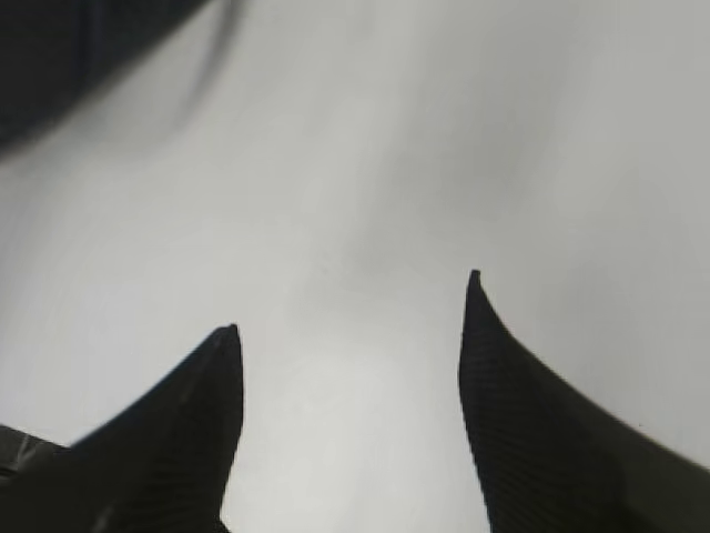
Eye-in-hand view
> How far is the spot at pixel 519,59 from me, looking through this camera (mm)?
311 mm
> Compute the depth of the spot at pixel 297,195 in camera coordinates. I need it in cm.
30.9 cm
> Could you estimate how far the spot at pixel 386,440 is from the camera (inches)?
11.5 in
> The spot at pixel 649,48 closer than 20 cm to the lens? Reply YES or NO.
NO
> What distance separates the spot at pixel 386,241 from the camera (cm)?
30.4 cm
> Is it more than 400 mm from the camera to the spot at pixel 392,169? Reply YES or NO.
NO
